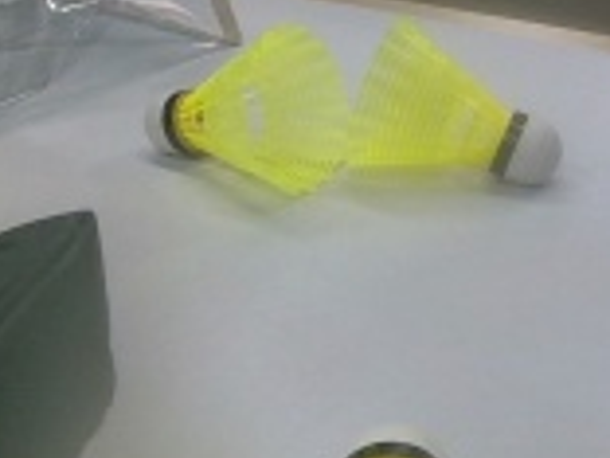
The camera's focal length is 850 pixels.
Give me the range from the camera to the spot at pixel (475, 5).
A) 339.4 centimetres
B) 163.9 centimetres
B
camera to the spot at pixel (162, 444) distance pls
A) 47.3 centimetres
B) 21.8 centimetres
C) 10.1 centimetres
B
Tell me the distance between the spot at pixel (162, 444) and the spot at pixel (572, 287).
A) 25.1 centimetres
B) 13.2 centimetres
B
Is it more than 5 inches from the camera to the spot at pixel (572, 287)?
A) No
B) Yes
B
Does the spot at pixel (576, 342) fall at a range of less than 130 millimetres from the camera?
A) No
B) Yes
A
